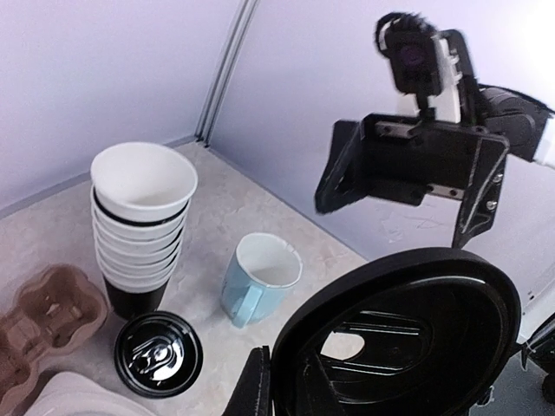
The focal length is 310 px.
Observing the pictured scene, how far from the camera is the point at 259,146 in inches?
28.65

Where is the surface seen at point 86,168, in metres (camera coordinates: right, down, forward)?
(-0.365, -0.076, 0.501)

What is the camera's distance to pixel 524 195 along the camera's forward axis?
1.548 feet

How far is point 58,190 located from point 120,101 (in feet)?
0.636

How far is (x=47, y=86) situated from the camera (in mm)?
332

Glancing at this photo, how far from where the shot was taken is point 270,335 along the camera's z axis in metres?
0.399

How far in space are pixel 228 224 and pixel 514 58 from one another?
0.615 meters

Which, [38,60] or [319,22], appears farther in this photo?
[319,22]

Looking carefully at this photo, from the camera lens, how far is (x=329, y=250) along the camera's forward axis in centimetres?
59.5

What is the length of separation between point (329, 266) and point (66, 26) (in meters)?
0.588

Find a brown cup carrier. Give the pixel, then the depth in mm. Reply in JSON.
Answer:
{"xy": [43, 316], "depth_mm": 275}

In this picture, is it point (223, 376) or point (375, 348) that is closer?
point (375, 348)

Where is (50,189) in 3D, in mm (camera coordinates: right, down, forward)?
(-392, -33, 426)

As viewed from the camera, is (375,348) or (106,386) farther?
(106,386)

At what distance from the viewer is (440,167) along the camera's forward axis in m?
0.199

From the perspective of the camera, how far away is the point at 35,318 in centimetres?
26.1

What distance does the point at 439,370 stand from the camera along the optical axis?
0.329 feet

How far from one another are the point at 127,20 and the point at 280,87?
36.0cm
